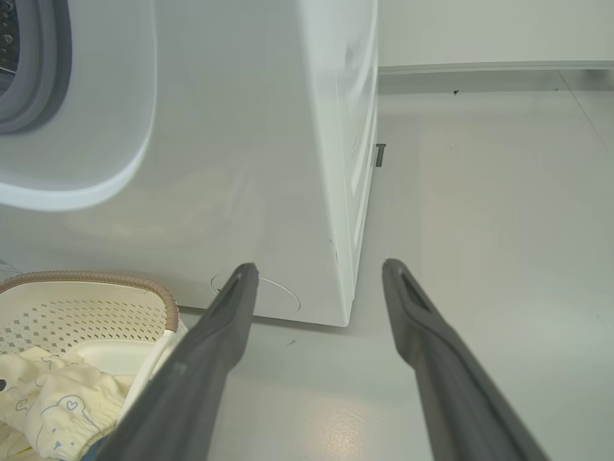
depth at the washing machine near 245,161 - 209 millimeters
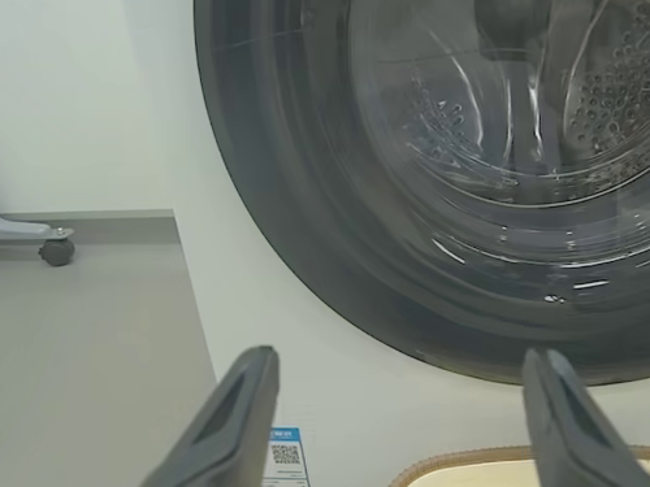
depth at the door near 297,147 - 436 millimeters
